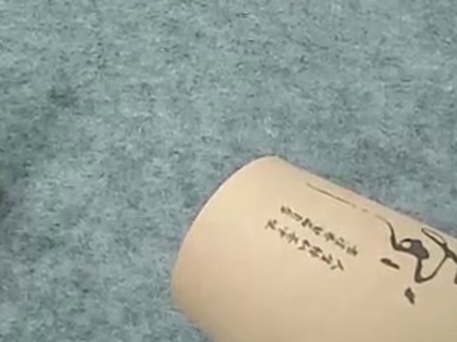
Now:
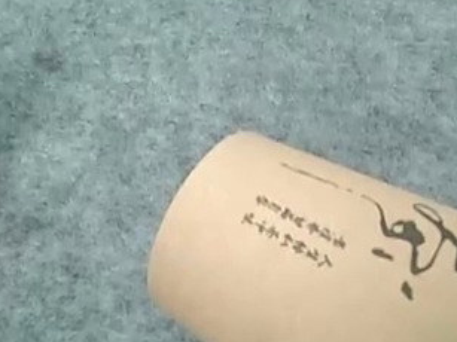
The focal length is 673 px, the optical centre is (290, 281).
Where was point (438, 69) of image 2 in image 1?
[422, 106]
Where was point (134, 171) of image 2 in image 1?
[141, 196]
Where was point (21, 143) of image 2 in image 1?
[36, 170]
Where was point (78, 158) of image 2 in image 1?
[88, 184]
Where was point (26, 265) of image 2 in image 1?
[39, 280]
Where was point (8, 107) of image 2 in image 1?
[24, 138]
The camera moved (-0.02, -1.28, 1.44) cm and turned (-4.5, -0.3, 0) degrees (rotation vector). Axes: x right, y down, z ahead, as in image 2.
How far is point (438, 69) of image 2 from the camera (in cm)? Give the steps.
In image 1: (422, 106)
Lens distortion: small
With the camera's turn undone = (422, 106) rotated by (4.5, 0.3, 0) degrees = (429, 48)
Disparity in y = 48 - 69 = -21 px
Pixels from centre = 48 - 281 = -233 px
Depth = (focal length * move down - pixels from centre * move ahead) / disparity = (673 * (-1.28) - (-233) * 1.44) / (-21) = (-861.44 - (-335.52)) / (-21) = -525.92 / (-21) = 25.0 cm
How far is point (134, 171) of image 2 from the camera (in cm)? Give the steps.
In image 1: (141, 196)
Lens distortion: small
With the camera's turn undone = (141, 196) rotated by (4.5, 0.3, 0) degrees = (143, 142)
Disparity in y = 142 - 171 = -29 px
Pixels from centre = 142 - 281 = -139 px
Depth = (focal length * move down - pixels from centre * move ahead) / disparity = (673 * (-1.28) - (-139) * 1.44) / (-29) = (-861.44 - (-200.16)) / (-29) = -661.28 / (-29) = 22.8 cm
